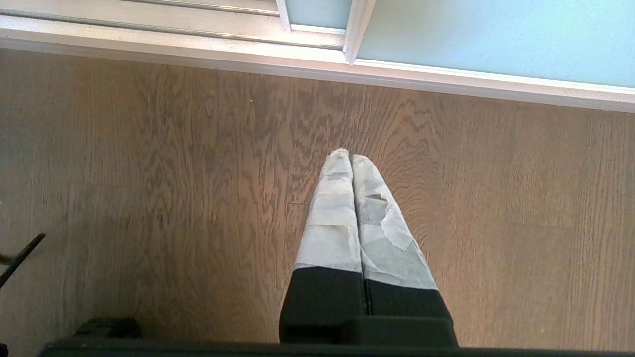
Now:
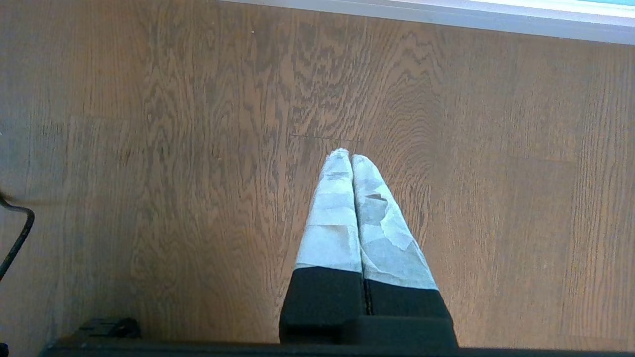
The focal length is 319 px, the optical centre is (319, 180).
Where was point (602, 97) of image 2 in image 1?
[599, 163]
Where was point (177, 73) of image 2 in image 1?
[176, 142]
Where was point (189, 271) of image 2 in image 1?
[188, 337]
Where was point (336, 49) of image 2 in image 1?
[335, 117]
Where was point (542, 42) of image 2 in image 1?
[541, 109]
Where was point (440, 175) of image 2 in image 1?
[438, 242]
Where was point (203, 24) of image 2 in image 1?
[202, 93]
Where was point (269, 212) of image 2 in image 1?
[268, 279]
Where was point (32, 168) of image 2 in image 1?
[32, 235]
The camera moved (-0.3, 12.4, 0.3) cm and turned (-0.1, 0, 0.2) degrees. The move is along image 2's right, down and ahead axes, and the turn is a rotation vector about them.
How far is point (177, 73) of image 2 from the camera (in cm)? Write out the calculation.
In image 1: (176, 142)
Lens distortion: small
Corrected for the turn = (176, 142) rotated by (0.1, 0, -0.2) degrees = (176, 142)
Shift in y = 142 − 73 = 69 px
Pixels from centre = 142 − 180 = -38 px
Depth = (focal length × move down − pixels from centre × move ahead) / shift = (319 × 12.4 − (-38) × 0.3) / 69 = (3955.6 − (-11.4)) / 69 = 3967 / 69 = 57.5 cm
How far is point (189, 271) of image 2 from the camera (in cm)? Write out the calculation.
In image 1: (188, 337)
Lens distortion: small
Corrected for the turn = (188, 337) rotated by (0.1, 0, -0.2) degrees = (189, 337)
Shift in y = 337 − 271 = 66 px
Pixels from centre = 337 − 180 = 157 px
Depth = (focal length × move down − pixels from centre × move ahead) / shift = (319 × 12.4 − 157 × 0.3) / 66 = (3955.6 − 47.1) / 66 = 3908.5 / 66 = 59.2 cm
